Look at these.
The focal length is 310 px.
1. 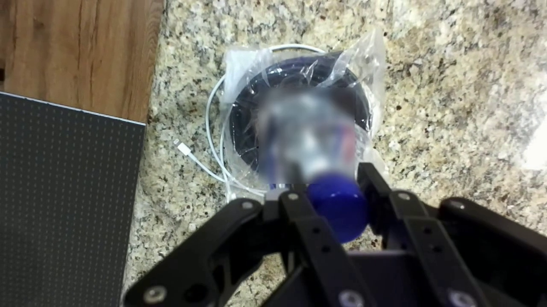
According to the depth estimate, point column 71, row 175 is 1.20 m from the camera.
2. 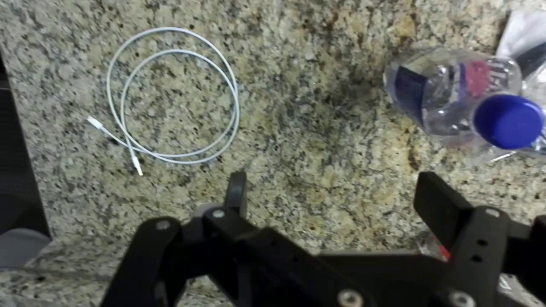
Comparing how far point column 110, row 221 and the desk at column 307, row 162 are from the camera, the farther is point column 110, row 221.
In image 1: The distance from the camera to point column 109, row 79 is 1.11 m.
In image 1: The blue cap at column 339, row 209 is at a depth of 0.15 m.
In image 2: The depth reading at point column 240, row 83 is 0.36 m.
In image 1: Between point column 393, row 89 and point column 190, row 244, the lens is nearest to point column 190, row 244.
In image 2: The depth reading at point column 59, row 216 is 0.47 m.
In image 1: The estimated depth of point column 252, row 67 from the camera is 0.29 m.
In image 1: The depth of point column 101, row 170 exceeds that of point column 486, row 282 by 1.09 m.
